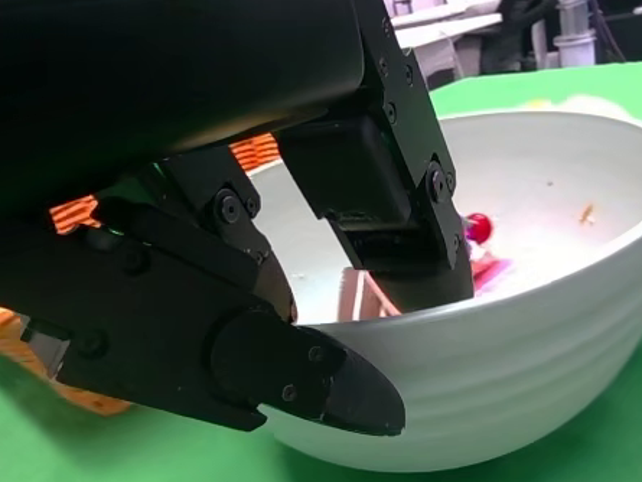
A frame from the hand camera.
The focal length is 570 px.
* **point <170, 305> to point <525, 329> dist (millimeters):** 96
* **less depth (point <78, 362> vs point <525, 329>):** point <78, 362>
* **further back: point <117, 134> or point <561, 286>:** point <561, 286>
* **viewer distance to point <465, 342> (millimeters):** 150
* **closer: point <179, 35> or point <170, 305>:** point <179, 35>
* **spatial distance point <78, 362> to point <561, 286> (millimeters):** 115
